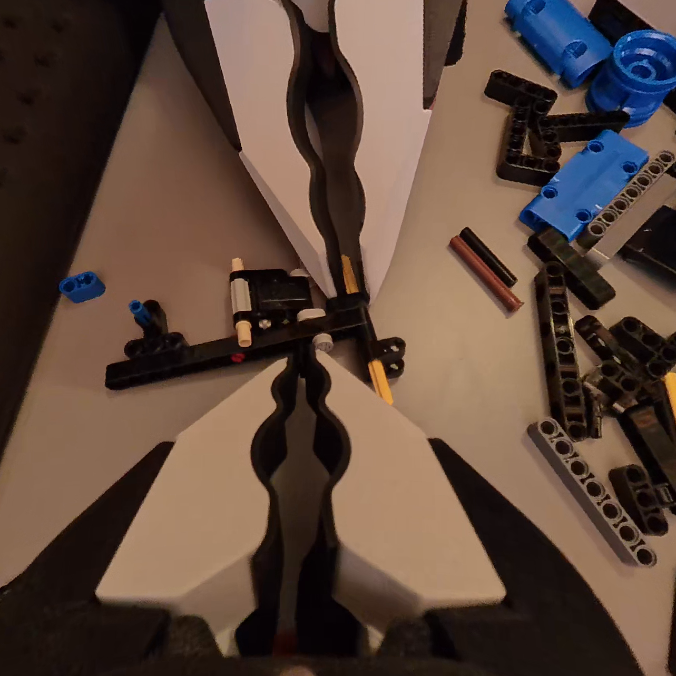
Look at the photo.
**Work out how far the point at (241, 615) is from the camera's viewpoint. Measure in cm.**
6.7 centimeters or so.

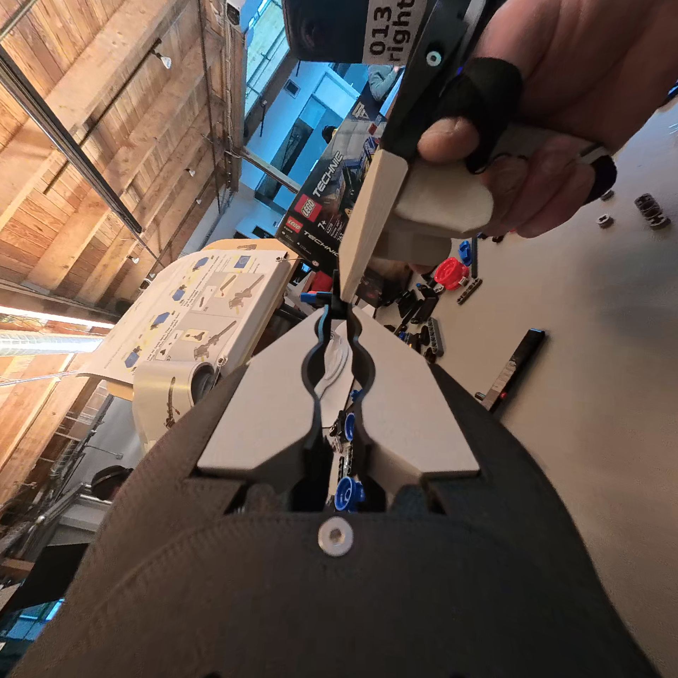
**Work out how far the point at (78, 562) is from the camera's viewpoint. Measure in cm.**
145.2 centimeters or so.

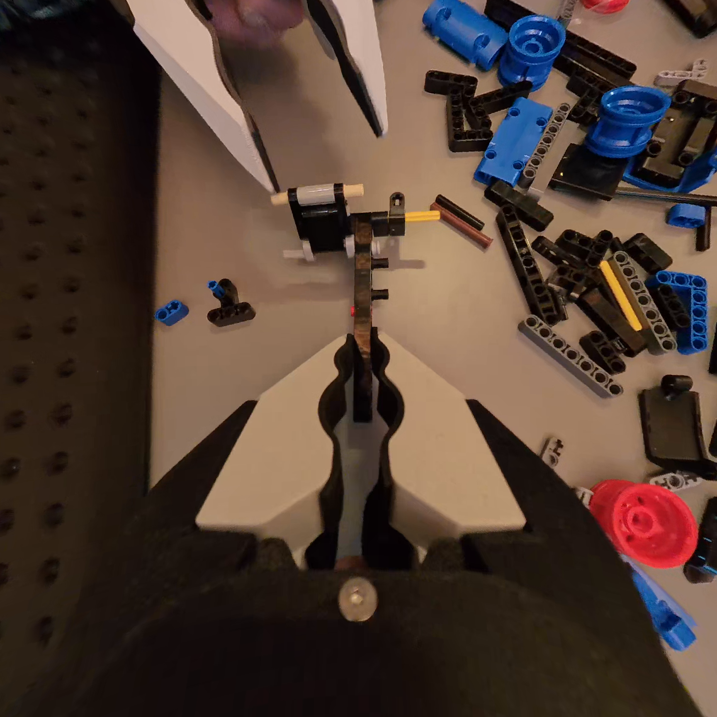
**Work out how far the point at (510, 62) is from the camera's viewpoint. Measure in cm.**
20.1 centimeters or so.

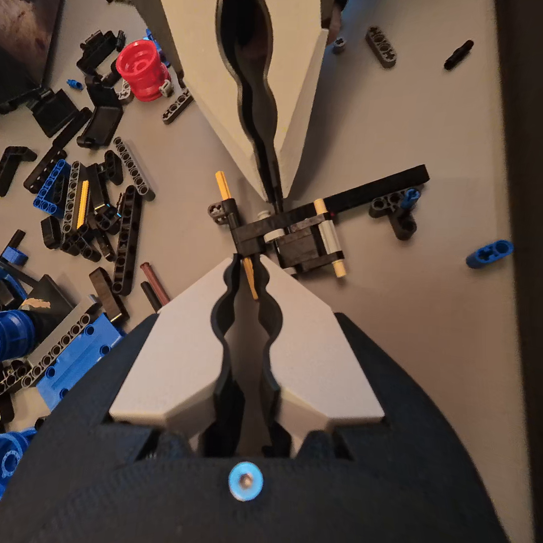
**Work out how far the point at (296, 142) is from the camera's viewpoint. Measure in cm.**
13.2 centimeters or so.

